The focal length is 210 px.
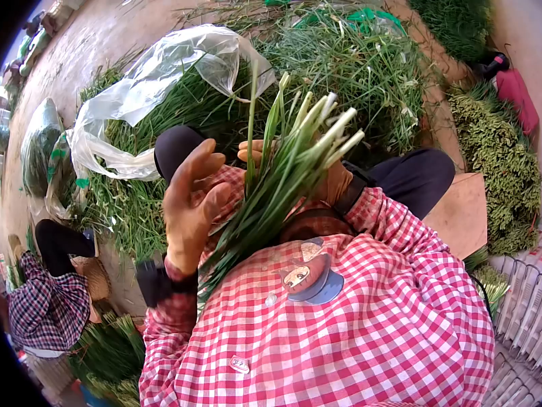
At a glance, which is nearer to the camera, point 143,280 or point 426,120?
point 143,280

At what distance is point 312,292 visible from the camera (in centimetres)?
19.1

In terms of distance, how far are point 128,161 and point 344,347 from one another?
2.004 ft

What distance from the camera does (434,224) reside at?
0.457 metres

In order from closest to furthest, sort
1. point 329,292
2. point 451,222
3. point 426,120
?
point 329,292
point 451,222
point 426,120

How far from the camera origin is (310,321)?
0.530 feet

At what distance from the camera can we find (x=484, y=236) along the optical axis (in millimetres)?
453

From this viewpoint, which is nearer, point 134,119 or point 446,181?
point 446,181

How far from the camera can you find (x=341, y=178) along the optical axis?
0.952 feet

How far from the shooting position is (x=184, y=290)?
0.263 m

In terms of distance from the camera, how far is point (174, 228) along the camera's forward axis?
0.235 meters

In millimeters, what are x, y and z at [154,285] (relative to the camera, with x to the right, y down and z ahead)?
(-149, 102, 221)

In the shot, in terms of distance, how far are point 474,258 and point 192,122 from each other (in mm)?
1232

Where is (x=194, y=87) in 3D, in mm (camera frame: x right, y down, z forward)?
(-230, -327, 512)

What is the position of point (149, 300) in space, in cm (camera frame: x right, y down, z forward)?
(-16.8, 13.0, 22.6)

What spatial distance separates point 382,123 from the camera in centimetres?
51.4

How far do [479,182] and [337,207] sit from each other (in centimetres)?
62.3

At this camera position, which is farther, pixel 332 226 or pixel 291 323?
pixel 332 226

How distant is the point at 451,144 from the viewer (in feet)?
2.298

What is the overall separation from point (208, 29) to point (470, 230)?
1060 millimetres

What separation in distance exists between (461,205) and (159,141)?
0.810 meters

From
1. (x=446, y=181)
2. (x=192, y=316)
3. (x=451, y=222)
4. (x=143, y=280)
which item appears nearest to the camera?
(x=143, y=280)

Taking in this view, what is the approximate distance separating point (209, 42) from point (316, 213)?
0.547 metres
